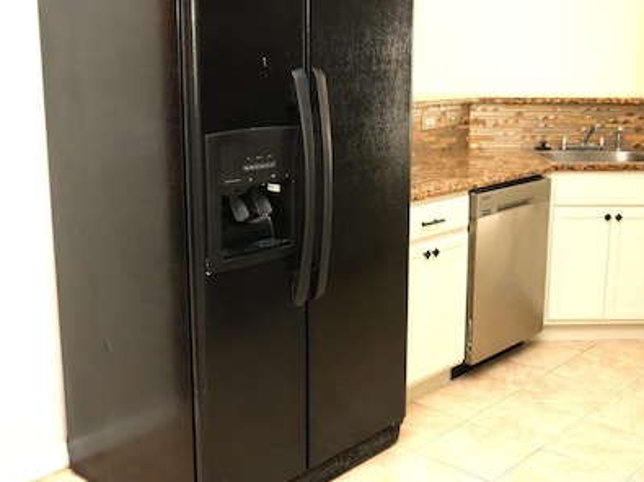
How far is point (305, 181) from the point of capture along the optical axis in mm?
2301

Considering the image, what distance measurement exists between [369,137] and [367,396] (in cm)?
90

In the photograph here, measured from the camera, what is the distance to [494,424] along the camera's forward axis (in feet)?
10.2

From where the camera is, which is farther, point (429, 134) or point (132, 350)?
point (429, 134)

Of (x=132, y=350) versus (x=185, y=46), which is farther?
(x=132, y=350)

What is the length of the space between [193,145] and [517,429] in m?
1.76

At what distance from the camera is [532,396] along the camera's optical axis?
133 inches

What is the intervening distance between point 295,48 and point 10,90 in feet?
2.96

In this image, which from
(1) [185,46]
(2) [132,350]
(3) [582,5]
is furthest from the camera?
(3) [582,5]

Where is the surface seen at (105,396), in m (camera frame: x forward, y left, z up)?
(2.58, 0.68, -0.49)

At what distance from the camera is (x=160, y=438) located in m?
2.41

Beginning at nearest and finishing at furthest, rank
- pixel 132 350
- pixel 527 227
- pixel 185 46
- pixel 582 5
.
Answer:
pixel 185 46 < pixel 132 350 < pixel 527 227 < pixel 582 5

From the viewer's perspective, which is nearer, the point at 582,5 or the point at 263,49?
the point at 263,49

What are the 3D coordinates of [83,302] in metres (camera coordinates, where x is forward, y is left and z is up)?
(2.58, 0.75, -0.19)

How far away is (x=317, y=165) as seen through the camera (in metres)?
2.34

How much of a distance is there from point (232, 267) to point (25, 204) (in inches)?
31.5

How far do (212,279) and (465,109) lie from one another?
2461 millimetres

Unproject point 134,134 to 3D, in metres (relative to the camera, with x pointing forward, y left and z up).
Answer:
(2.24, 0.52, 0.30)

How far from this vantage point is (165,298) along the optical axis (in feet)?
7.45

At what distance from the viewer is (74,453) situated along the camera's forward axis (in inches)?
110

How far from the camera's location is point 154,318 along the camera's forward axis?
232 centimetres

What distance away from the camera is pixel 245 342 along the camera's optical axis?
7.63 ft

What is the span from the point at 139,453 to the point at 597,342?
2.45 m
